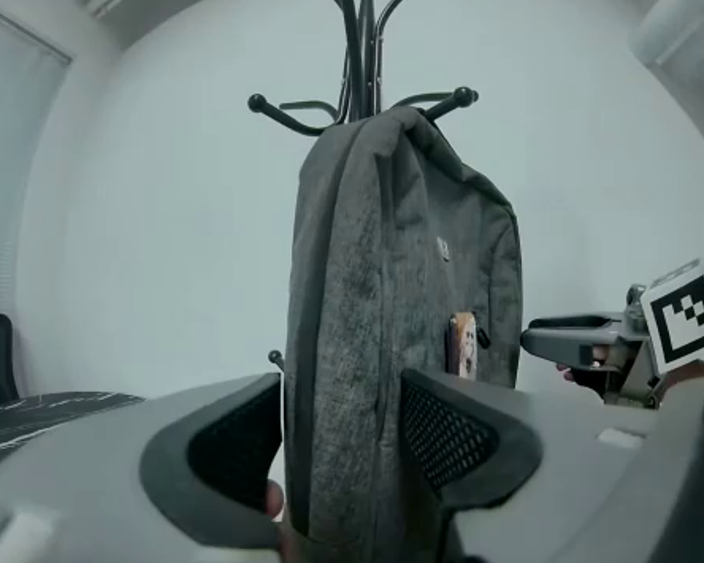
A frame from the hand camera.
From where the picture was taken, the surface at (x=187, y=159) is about 61.1 centimetres away.
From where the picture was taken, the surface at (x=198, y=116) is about 61.1 centimetres away.
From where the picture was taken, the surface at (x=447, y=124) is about 48.0 centimetres away.
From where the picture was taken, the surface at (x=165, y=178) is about 62.8 centimetres away.
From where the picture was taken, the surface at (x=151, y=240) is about 63.0 centimetres away.
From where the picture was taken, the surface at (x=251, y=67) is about 57.8 centimetres away.
